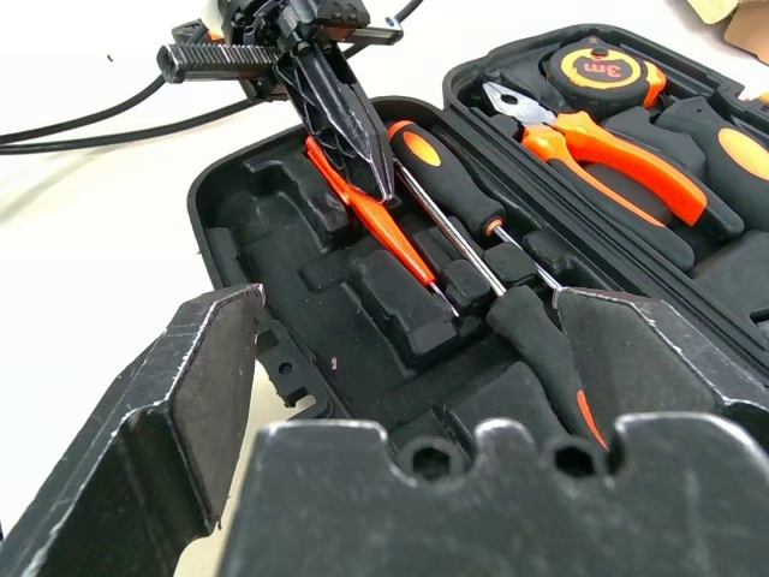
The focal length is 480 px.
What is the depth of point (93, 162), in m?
0.269
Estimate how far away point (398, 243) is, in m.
0.207
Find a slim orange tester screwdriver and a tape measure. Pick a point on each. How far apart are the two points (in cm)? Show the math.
Slim orange tester screwdriver: pixel (375, 216), depth ≈ 21.4 cm
Tape measure: pixel (598, 78), depth ≈ 27.0 cm
Gap in the image plane ≈ 15.4 cm
Depth gap = 27.0 − 21.4 = 5.6 cm
Straight-line distance = √(gap in the image plane² + depth gap²) = √(15.4² + 5.6²) = 16.4 cm
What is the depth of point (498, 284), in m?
0.193
